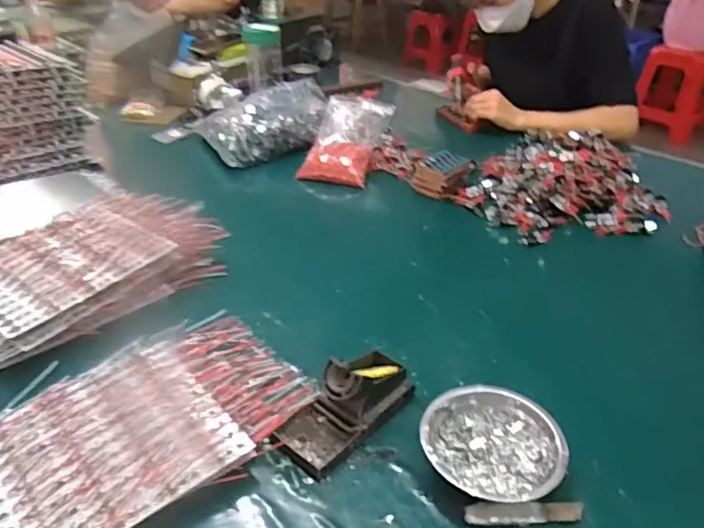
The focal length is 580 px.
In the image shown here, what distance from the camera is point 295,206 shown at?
1.01 m

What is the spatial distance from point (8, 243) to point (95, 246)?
0.11 metres

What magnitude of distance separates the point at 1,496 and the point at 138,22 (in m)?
1.29

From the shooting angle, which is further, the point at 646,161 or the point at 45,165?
the point at 646,161

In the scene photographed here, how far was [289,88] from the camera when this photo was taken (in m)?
1.18

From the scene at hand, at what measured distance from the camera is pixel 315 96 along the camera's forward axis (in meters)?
1.23

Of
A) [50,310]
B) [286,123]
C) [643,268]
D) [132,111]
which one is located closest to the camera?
[50,310]

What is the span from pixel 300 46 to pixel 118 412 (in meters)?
1.28

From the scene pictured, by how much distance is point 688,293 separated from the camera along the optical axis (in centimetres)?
90.4

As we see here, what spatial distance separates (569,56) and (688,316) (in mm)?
806

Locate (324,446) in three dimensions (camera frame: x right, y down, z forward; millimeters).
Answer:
(-27, 177, 560)

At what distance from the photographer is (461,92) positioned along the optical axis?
136.2 cm

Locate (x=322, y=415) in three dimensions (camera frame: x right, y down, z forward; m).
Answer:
(-0.031, 0.156, 0.592)

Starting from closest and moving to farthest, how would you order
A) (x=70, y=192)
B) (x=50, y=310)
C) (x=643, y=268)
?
(x=50, y=310) < (x=643, y=268) < (x=70, y=192)

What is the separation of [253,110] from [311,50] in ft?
1.82

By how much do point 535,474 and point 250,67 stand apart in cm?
106.7

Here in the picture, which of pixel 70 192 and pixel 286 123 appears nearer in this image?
pixel 286 123

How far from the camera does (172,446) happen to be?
0.53 meters

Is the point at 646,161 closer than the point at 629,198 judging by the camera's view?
No

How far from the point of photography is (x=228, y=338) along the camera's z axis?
65.3 centimetres

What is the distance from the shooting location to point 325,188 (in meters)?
1.07

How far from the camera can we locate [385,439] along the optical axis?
22.68 inches

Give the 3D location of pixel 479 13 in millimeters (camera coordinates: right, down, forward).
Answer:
(281, -551, 1267)
